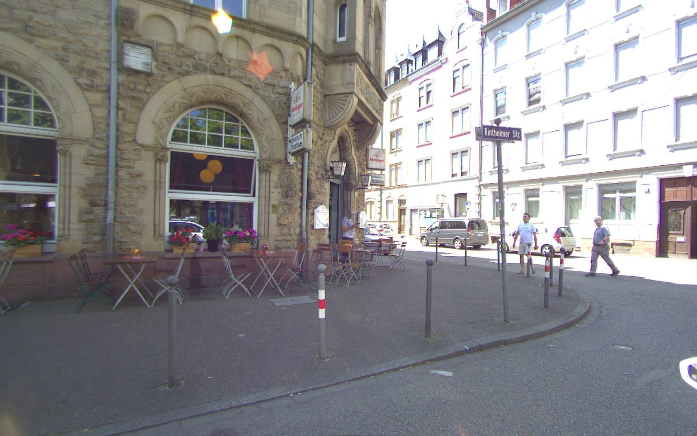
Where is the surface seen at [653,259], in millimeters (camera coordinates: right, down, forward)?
(12763, 1594, 15108)

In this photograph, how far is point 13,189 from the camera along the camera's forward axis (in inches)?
236

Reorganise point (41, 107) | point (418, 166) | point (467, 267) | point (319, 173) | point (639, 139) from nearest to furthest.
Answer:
1. point (41, 107)
2. point (319, 173)
3. point (467, 267)
4. point (639, 139)
5. point (418, 166)

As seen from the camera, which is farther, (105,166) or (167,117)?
(167,117)

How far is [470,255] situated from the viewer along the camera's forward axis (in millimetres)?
16531

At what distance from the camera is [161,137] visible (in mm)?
6822

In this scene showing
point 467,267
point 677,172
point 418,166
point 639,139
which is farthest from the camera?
point 418,166

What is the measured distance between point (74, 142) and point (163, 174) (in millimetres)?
1467

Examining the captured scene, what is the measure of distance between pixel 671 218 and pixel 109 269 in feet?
81.2

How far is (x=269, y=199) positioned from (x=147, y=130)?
2.57 m

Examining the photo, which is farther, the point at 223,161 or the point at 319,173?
the point at 223,161

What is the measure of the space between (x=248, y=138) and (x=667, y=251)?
796 inches

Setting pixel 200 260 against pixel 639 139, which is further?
pixel 639 139

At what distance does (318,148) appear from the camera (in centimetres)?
880

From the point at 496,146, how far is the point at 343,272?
5.23m

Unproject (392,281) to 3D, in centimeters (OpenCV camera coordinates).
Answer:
(97, 137, 835)

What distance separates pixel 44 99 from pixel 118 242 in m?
2.57

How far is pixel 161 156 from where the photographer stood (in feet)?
22.2

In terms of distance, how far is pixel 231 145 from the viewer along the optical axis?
7760 mm

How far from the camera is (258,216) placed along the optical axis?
7779 millimetres

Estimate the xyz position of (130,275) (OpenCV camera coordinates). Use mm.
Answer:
(-4000, 953, 6483)

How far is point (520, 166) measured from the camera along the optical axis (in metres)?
24.0

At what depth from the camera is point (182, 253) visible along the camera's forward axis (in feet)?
20.1
